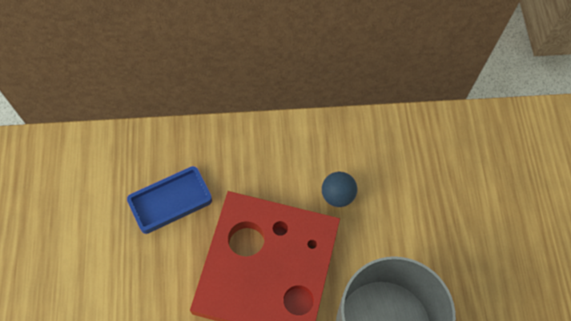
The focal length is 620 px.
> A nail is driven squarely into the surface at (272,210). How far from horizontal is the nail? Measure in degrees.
About 90 deg
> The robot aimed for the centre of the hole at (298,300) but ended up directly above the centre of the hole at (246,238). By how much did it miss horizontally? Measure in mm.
About 86 mm
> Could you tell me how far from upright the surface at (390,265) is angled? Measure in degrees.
About 1 deg
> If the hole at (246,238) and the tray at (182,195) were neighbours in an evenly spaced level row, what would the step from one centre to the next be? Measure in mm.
About 101 mm
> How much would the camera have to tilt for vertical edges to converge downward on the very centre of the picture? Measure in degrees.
About 25 deg
